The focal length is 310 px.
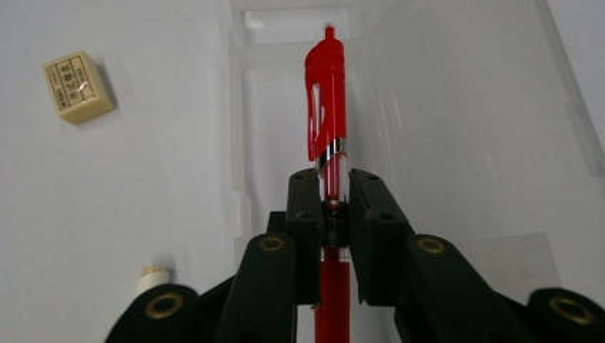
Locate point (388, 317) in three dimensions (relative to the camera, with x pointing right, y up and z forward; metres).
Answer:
(0.039, -0.066, 0.140)

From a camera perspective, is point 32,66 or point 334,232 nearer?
point 334,232

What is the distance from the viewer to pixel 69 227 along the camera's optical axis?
15.1 cm

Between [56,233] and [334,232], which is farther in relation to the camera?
[56,233]

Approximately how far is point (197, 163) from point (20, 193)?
0.294 feet

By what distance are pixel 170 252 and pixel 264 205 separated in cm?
5.0

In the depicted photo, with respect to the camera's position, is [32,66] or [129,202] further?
[32,66]

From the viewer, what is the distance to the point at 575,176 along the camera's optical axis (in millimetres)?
162

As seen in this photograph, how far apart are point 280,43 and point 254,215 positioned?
0.101 m

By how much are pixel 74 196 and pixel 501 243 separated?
0.188 m

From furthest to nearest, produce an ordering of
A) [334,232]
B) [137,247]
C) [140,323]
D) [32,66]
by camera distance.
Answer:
[32,66]
[137,247]
[334,232]
[140,323]

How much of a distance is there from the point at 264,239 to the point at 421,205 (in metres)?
0.111

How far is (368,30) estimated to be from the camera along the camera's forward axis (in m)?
0.185

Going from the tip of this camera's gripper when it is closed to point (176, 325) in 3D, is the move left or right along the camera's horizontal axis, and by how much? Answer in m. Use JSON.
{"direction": "left", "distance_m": 0.030}

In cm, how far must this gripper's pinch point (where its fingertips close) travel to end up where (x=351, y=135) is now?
6.3

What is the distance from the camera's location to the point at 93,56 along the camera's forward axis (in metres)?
0.178

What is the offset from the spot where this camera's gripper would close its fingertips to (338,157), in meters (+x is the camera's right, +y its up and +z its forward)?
(0.002, 0.011, -0.020)

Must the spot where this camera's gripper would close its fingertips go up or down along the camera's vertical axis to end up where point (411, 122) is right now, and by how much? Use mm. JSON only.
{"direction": "up", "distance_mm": 33}

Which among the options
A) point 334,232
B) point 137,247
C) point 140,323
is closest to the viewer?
point 140,323

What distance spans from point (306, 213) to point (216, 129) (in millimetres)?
109

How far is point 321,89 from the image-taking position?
0.096m

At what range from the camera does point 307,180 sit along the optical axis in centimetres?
9.1

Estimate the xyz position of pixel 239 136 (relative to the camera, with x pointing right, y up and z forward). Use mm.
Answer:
(-34, 19, 165)

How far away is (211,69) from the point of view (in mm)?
177

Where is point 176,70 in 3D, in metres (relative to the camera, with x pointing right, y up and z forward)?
(-0.072, 0.057, 0.176)

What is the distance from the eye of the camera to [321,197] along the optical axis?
0.305 feet

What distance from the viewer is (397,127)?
16.8 cm
